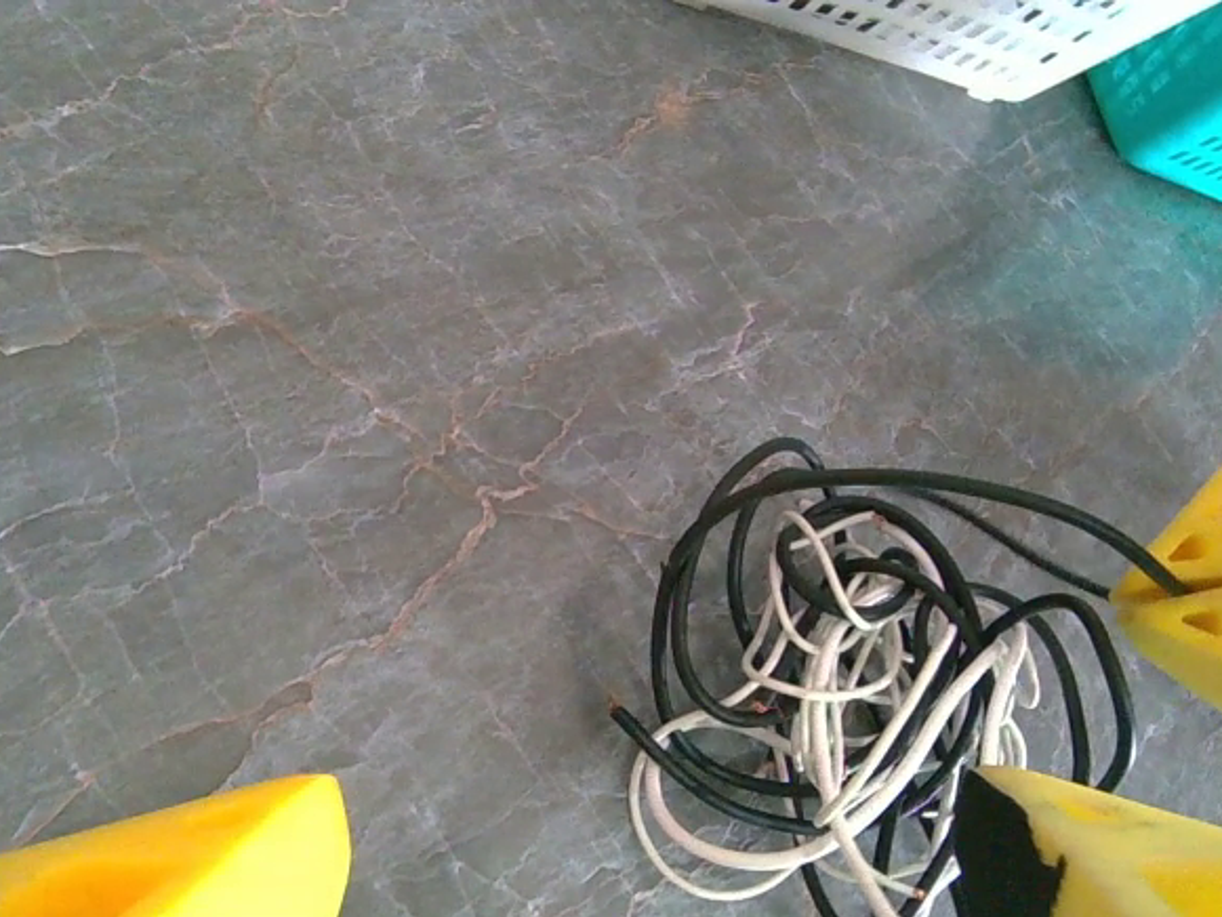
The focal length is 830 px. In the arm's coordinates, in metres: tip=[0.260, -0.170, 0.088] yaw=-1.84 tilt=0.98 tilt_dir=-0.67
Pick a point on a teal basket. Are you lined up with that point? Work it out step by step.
Teal basket: pixel (1208, 106)
Where the gripper would land if it went straight down: (445, 836)
Gap right in the picture ≈ 0.294 m
Gap up in the picture ≈ 0.299 m
Picture right, in the arm's axes = (cos(yaw), sin(yaw)) = (cos(-1.84), sin(-1.84)) = (-0.266, -0.964)
Picture up, in the arm's axes = (-sin(yaw), cos(yaw)) = (0.964, -0.266)
Move = gap right × picture right + gap up × picture up = 0.294 × (-0.266, -0.964) + 0.299 × (0.964, -0.266) = (0.210, -0.363) m
New position = tip + move = (0.260, -0.170) + (0.210, -0.363) = (0.470, -0.533) m
Distance to move = √(0.210² + (-0.363)²) = 0.419 m
Lined up (within 0.02 m)? 0.419 ≥ 0.02, so no
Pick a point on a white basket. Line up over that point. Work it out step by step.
White basket: pixel (1004, 51)
Where the gripper would land if it went straight down: (445, 836)
Gap right in the picture ≈ 0.179 m
Gap up in the picture ≈ 0.280 m
Picture right, in the arm's axes = (cos(yaw), sin(yaw)) = (cos(-1.84), sin(-1.84)) = (-0.266, -0.964)
Picture up, in the arm's axes = (-sin(yaw), cos(yaw)) = (0.964, -0.266)
Move = gap right × picture right + gap up × picture up = 0.179 × (-0.266, -0.964) + 0.280 × (0.964, -0.266) = (0.222, -0.247) m
New position = tip + move = (0.260, -0.170) + (0.222, -0.247) = (0.482, -0.417) m
Distance to move = √(0.222² + (-0.247)²) = 0.332 m
Lined up before the move (within 0.02 m)? 0.332 ≥ 0.02, so no
